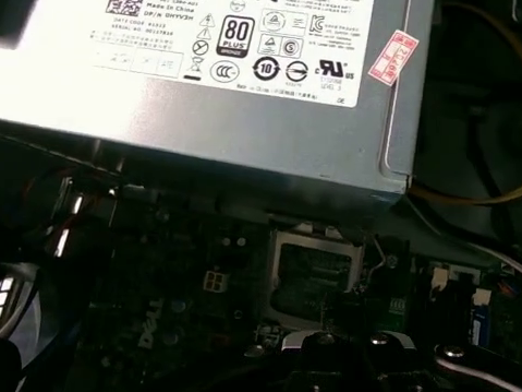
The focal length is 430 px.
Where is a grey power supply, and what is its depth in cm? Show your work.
Location: (210, 31)
Edge pixels: (23, 28), (424, 63)
Size in pixels = √((424 - 23)² + (63 - 28)²) = 403 px
Physical size ≈ 11.3 cm
Distance from the camera = focal length · physical size / size in pixels = 430 · 11.3 / 403 = 12.1 cm
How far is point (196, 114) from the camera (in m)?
0.113
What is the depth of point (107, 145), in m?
0.123
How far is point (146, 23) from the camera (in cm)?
12.0
